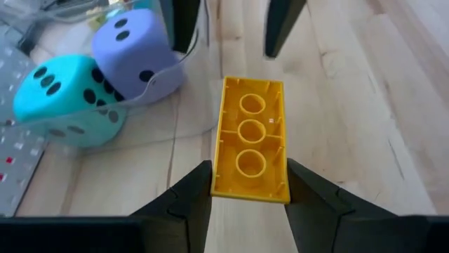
Turning the camera which way, right or left, would fail to move the dice at (x=64, y=88) toward the centre of the frame?

Right

Does the dice at (x=64, y=88) fall inside the right half of the frame?

No

With one ping from a sonar on the camera, would it pick up the echo off the dice at (x=64, y=88) before the one off the yellow plastic block at (x=250, y=166)?

No

Which of the dice at (x=64, y=88) or the yellow plastic block at (x=250, y=166) could the wrist camera touch with a shorter straight move?

The yellow plastic block

